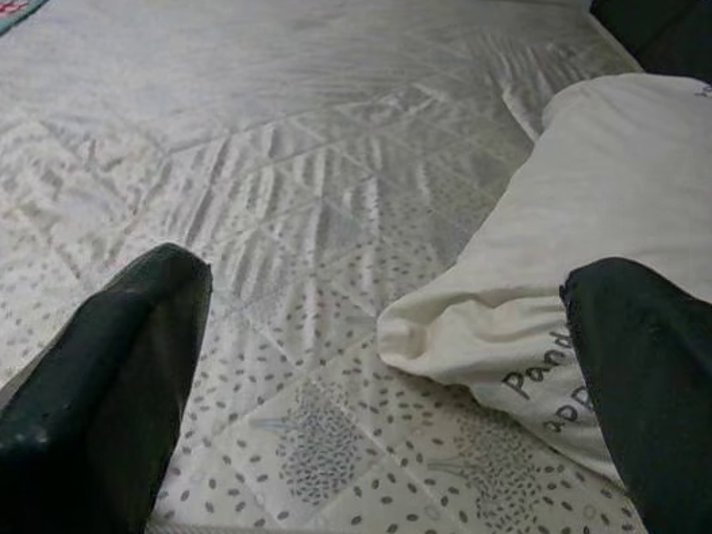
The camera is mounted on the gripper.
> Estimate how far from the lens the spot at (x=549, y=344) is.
44.2 cm.
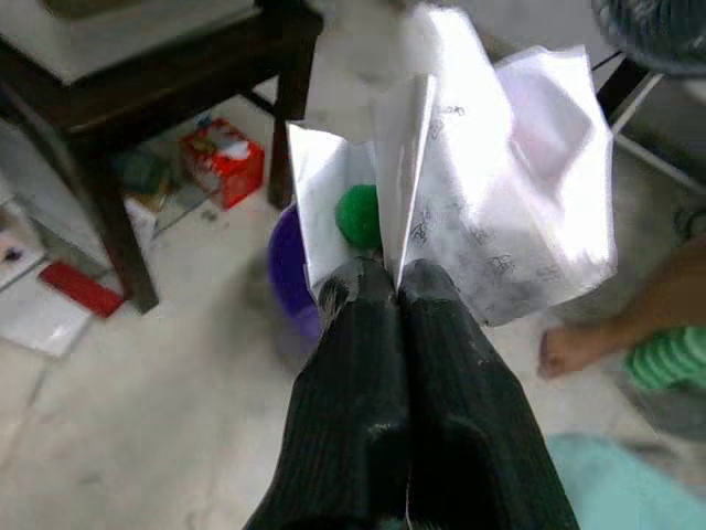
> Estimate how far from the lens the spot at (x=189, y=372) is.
80.4 cm.
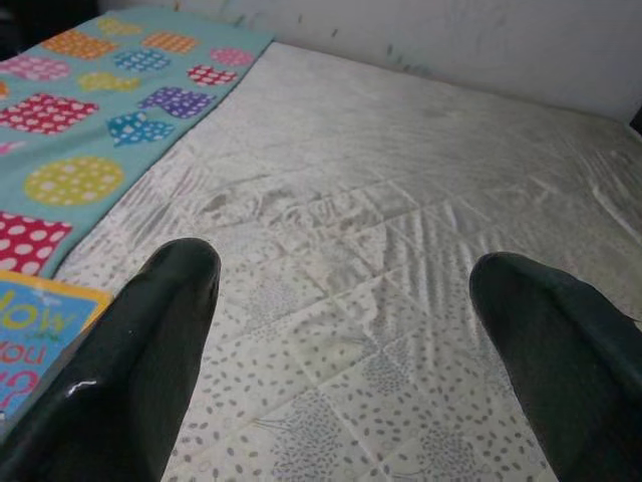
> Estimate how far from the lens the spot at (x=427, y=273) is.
64.6 cm.
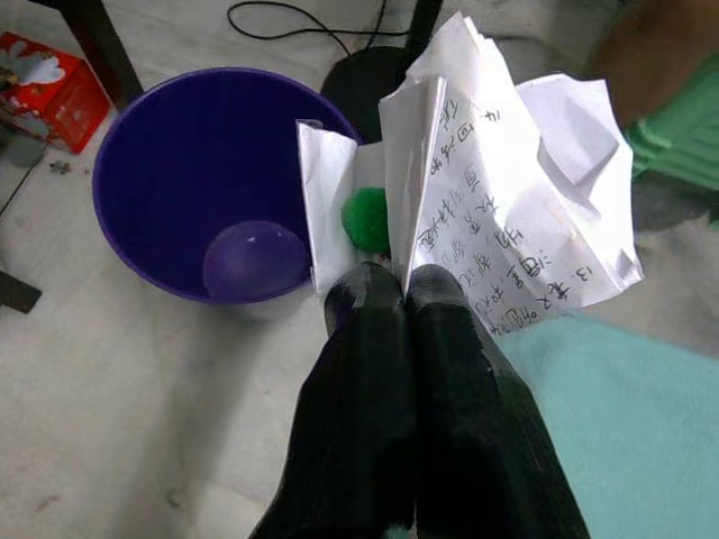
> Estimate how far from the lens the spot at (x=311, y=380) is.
6.7 cm.
